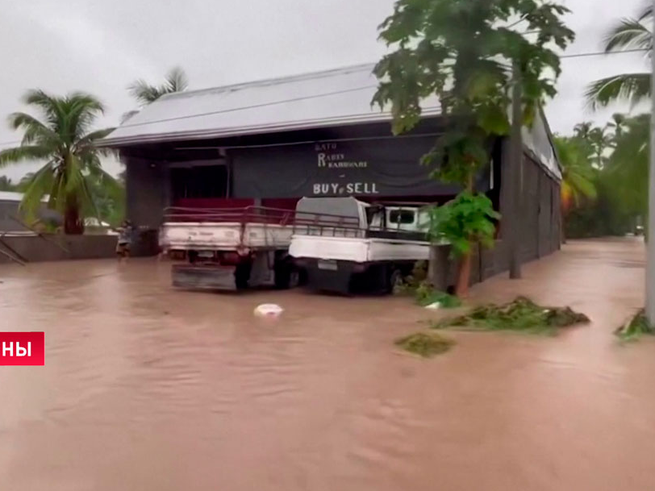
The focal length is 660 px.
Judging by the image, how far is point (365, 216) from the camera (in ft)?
41.5

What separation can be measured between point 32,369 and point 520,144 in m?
12.0

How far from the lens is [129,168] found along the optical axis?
25.2m

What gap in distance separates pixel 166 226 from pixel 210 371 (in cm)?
703

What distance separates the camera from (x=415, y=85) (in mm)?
11884

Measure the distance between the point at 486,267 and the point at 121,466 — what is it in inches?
463

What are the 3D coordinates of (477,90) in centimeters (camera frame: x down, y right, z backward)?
(-262, 255, -1103)

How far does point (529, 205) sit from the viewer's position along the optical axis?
21.5 m

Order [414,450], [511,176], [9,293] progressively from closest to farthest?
[414,450], [9,293], [511,176]

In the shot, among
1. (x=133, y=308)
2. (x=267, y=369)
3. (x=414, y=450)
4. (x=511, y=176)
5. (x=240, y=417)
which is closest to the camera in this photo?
(x=414, y=450)

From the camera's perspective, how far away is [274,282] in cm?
1310

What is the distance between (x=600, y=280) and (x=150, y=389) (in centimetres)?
1237

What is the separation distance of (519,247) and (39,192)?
1733cm

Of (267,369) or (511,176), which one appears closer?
(267,369)

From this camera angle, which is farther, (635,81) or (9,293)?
(635,81)

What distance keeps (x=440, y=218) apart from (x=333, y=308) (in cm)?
247

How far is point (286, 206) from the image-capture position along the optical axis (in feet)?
68.1

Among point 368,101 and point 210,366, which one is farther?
point 368,101

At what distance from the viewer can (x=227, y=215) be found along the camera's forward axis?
41.2 feet

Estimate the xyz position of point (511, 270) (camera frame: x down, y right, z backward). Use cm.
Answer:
(60, 445, -1570)

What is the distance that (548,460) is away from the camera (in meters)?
4.06

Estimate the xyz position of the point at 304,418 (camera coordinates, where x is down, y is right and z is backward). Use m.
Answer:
(1.30, -0.17, -5.02)

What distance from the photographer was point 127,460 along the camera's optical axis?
13.8 feet
